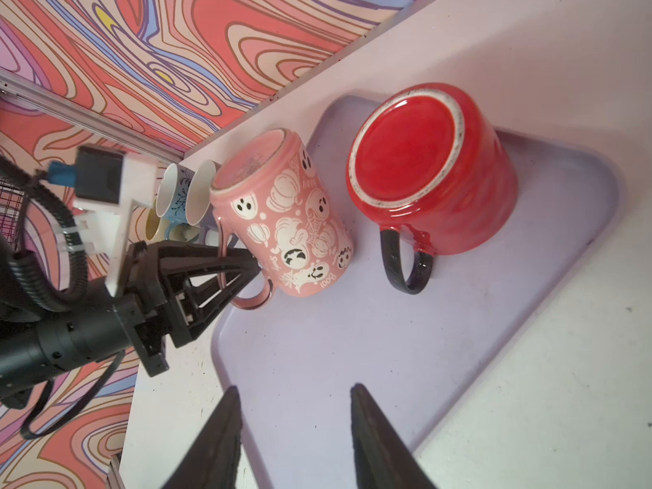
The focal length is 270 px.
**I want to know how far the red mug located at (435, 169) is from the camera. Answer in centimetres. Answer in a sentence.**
The red mug located at (435, 169) has a depth from the camera of 15.5 centimetres.

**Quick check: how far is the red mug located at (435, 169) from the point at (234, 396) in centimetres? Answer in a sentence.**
From the red mug located at (435, 169) to the point at (234, 396) it is 13.9 centimetres.

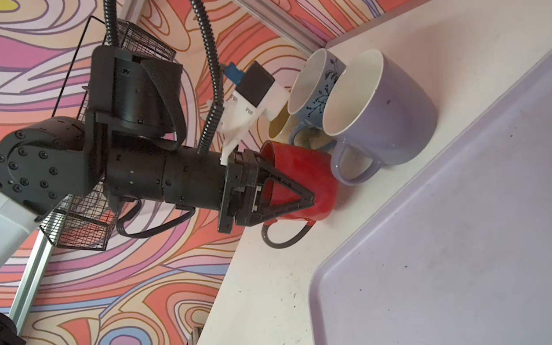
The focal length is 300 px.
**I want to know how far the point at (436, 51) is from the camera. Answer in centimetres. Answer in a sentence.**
The point at (436, 51) has a depth from the camera of 34.9 centimetres.

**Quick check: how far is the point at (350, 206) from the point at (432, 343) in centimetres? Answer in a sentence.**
From the point at (350, 206) to the point at (432, 343) it is 18.1 centimetres.

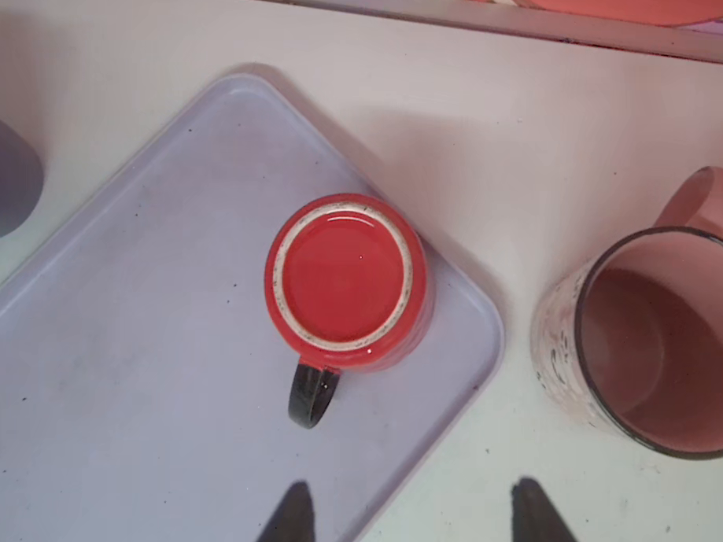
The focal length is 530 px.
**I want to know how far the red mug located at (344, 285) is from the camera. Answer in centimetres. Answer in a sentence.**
The red mug located at (344, 285) has a depth from the camera of 26.5 centimetres.

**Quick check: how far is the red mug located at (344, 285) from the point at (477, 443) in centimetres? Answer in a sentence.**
From the red mug located at (344, 285) to the point at (477, 443) it is 13.5 centimetres.

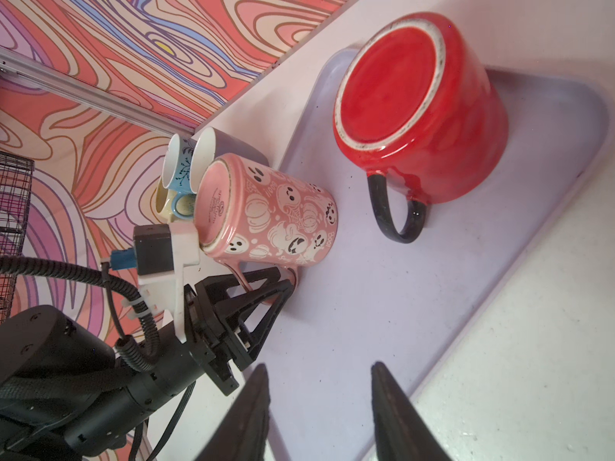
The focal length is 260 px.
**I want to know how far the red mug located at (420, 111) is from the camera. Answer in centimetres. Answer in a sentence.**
The red mug located at (420, 111) has a depth from the camera of 12.5 centimetres.

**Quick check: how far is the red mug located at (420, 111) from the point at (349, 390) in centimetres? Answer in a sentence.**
From the red mug located at (420, 111) to the point at (349, 390) it is 21.8 centimetres.

